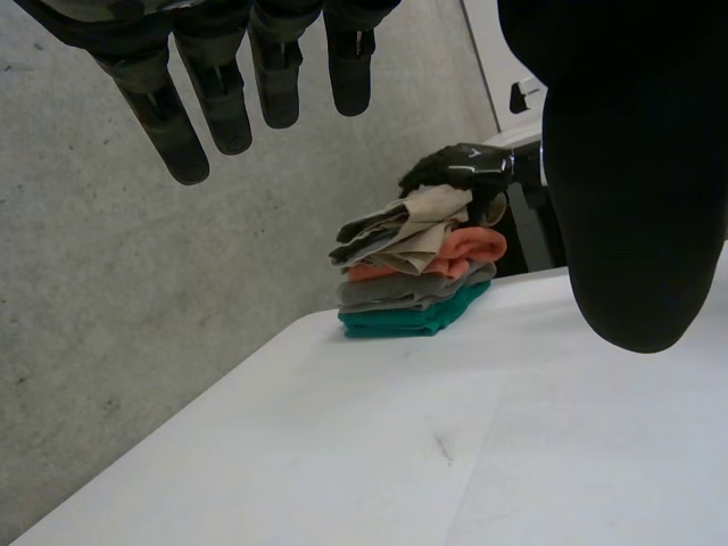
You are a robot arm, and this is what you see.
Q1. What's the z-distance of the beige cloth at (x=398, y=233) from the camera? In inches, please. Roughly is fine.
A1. It's 23 in away.

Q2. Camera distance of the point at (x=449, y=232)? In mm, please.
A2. 610 mm from the camera.

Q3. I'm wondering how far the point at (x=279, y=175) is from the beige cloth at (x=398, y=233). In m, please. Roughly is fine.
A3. About 0.55 m, straight-line.

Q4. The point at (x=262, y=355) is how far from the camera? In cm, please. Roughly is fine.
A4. The depth is 85 cm.

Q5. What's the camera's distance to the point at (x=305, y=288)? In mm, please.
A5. I'd estimate 1047 mm.

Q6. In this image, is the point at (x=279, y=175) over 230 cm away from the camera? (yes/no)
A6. No.

